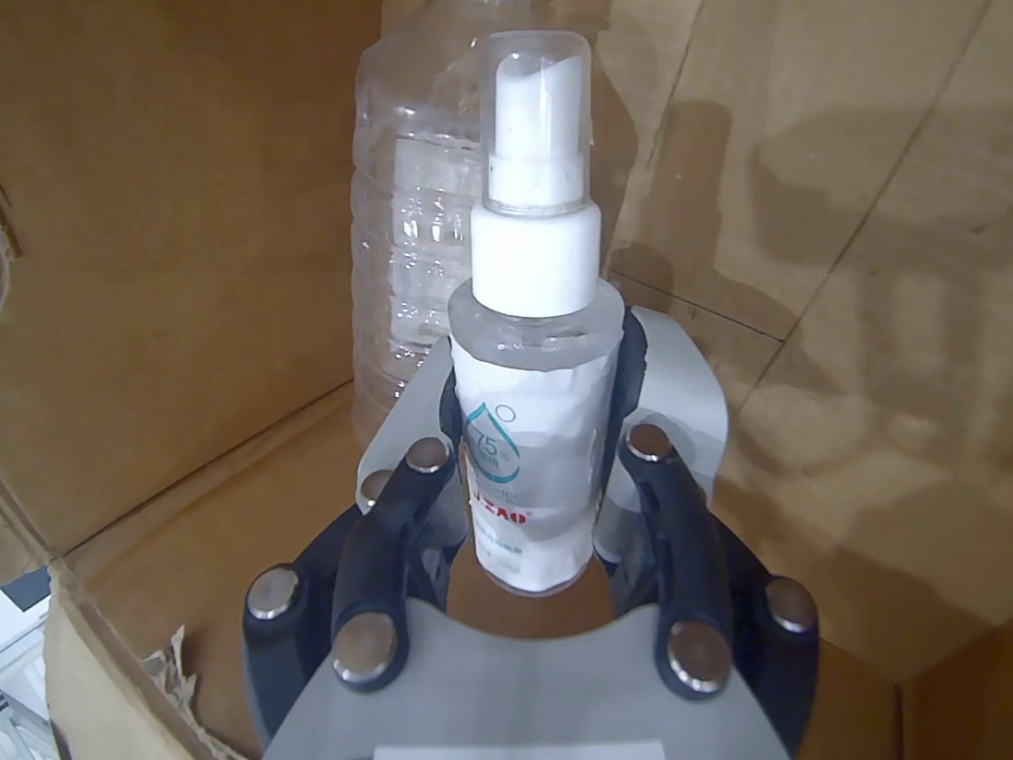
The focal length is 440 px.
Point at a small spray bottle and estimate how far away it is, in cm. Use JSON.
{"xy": [536, 322], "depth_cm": 9.2}
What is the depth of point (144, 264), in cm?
12.9
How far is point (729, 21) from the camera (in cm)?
10.5
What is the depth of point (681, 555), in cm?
6.8
